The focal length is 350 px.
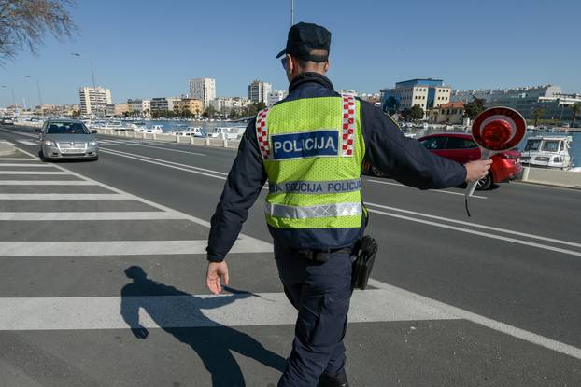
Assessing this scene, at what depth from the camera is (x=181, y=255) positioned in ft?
15.3

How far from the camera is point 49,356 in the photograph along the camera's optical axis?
2.57m

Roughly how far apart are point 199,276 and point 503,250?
4.25m

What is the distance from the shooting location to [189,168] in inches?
538

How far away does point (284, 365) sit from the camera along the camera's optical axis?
255 centimetres

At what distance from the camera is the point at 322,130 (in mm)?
1663

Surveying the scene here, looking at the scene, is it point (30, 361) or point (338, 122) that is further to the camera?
point (30, 361)

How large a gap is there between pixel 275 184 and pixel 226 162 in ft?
47.7

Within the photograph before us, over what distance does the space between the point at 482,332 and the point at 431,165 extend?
2035 mm

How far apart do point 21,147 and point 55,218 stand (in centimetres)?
1731

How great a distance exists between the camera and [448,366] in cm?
252

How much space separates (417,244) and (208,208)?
4.18 meters

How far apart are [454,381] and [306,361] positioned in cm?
127

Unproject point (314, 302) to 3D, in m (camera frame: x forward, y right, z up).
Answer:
(1.76, 0.12, -0.54)

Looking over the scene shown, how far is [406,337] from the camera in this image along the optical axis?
288 centimetres

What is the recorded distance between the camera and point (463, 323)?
10.2 ft

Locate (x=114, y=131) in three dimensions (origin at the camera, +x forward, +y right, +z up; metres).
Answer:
(40.78, -20.27, 7.20)

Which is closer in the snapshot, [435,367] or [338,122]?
[338,122]

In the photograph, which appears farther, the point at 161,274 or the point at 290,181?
the point at 161,274

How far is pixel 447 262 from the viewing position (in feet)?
15.1

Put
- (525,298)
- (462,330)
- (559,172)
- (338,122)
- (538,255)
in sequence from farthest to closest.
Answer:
1. (559,172)
2. (538,255)
3. (525,298)
4. (462,330)
5. (338,122)

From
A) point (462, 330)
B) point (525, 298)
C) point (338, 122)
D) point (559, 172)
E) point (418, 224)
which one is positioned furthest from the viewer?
point (559, 172)

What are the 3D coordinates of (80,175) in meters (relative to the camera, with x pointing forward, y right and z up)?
(11.06, -6.55, 0.55)
